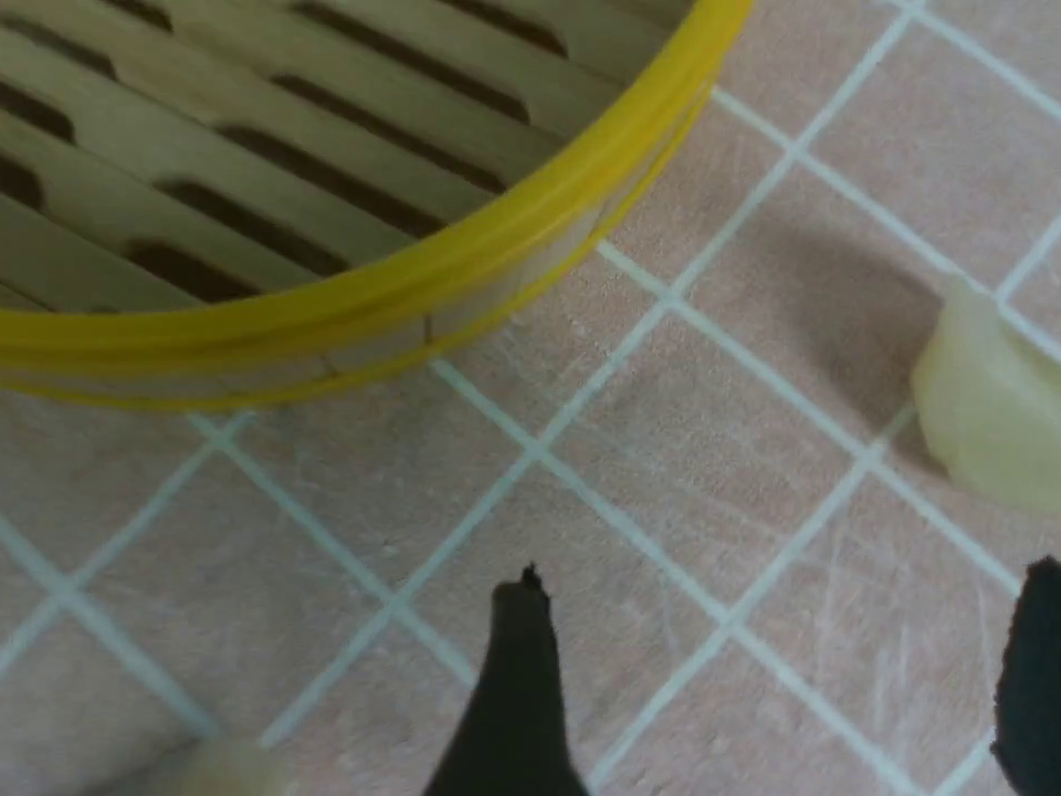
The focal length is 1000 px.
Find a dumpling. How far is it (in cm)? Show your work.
Location: (989, 409)
Edges: (991, 299), (991, 499)
Apparent size = 499 − 299 = 200 px
True size ≈ 4.5 cm
Distance = focal length × true size / apparent size = 1000 × 4.5 / 200 = 22.5 cm
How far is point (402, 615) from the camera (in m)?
0.216
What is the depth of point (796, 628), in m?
0.211
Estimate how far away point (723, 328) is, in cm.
22.5
